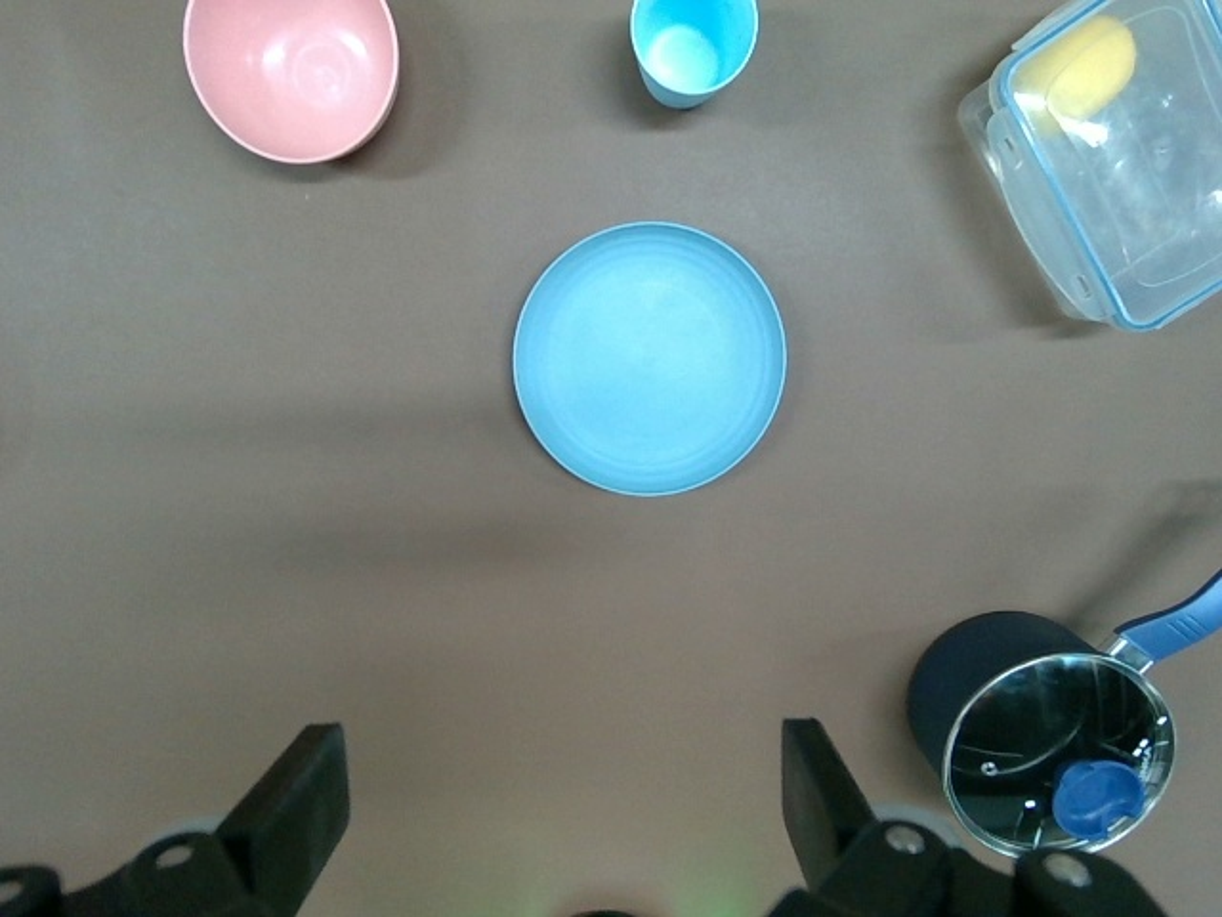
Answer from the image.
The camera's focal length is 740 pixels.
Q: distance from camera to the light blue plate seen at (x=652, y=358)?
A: About 55.6 cm.
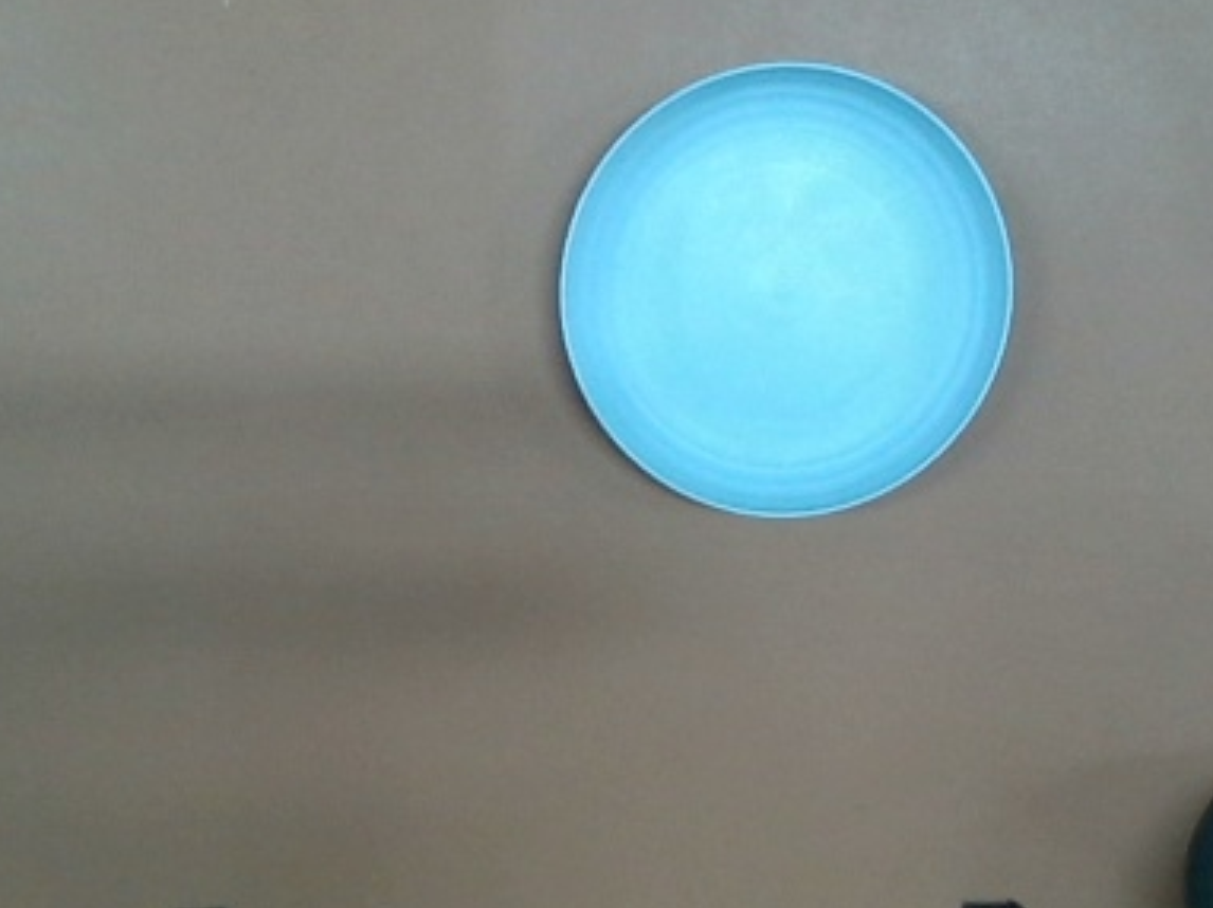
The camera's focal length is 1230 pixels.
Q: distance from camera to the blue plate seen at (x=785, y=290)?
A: About 55.9 cm.
